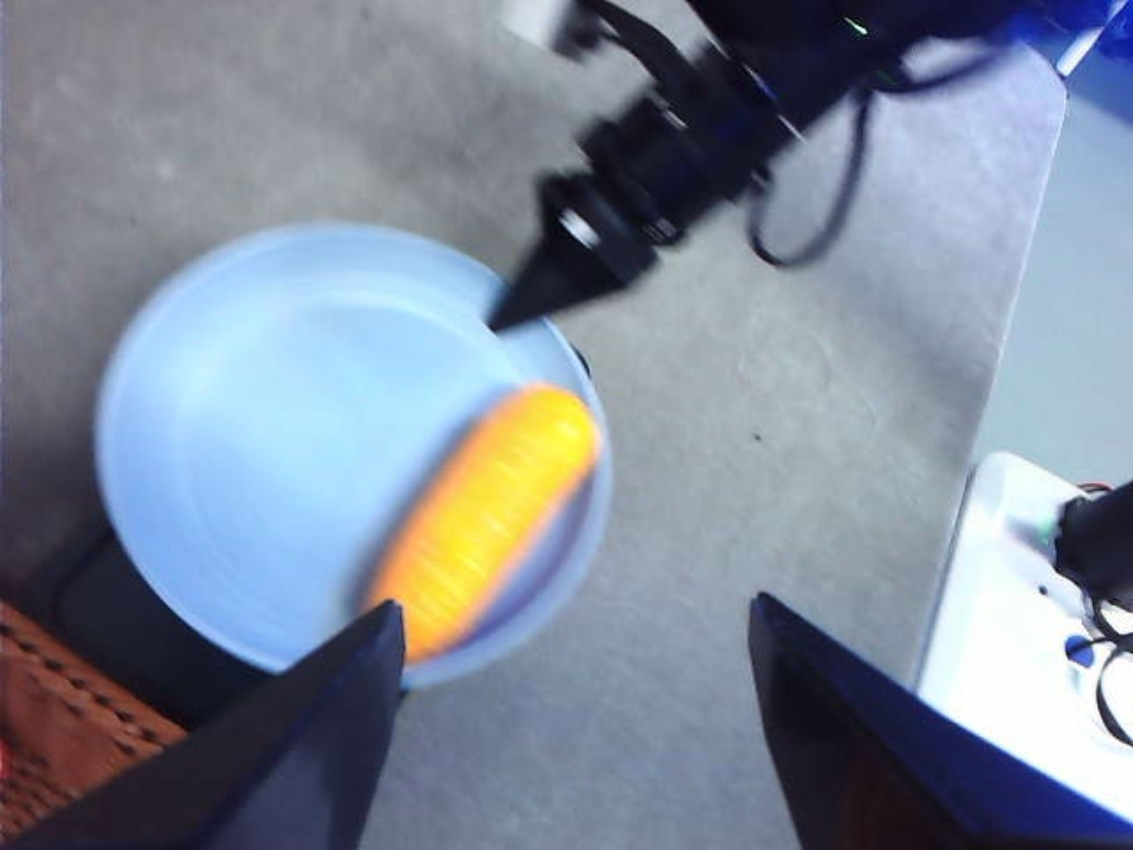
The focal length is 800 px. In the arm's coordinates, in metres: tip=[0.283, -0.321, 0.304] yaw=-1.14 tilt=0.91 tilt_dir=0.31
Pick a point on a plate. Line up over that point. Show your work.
Plate: at (268, 408)
Where the gripper would land: (484, 814)
Offset right in the picture ≈ -0.114 m
Offset up in the picture ≈ 0.164 m
Picture right, in the arm's axes = (cos(yaw), sin(yaw)) = (cos(-1.14), sin(-1.14)) = (0.418, -0.909)
Picture up, in the arm's axes = (-sin(yaw), cos(yaw)) = (0.909, 0.418)
Move = offset right · picture right + offset up · picture up = -0.114 · (0.418, -0.909) + 0.164 · (0.909, 0.418) = (0.101, 0.172) m
Goal = tip + move = (0.283, -0.321) + (0.101, 0.172) = (0.384, -0.149) m
Length of the move = √(0.101² + 0.172²) = 0.199 m
Lined up already (within 0.02 m)? 0.199 ≥ 0.02, so no
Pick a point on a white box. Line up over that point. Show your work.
White box: at (1027, 620)
Where the gripper would land: (484, 814)
Offset right in the picture ≈ 0.304 m
Offset up in the picture ≈ 0.105 m
Picture right, in the arm's axes = (cos(yaw), sin(yaw)) = (cos(-1.14), sin(-1.14)) = (0.418, -0.909)
Picture up, in the arm's axes = (-sin(yaw), cos(yaw)) = (0.909, 0.418)
Move = offset right · picture right + offset up · picture up = 0.304 · (0.418, -0.909) + 0.105 · (0.909, 0.418) = (0.223, -0.232) m
Goal = tip + move = (0.283, -0.321) + (0.223, -0.232) = (0.506, -0.553) m
Length of the move = √(0.223² + (-0.232)²) = 0.322 m
Lined up already (within 0.02 m)? 0.322 ≥ 0.02, so no
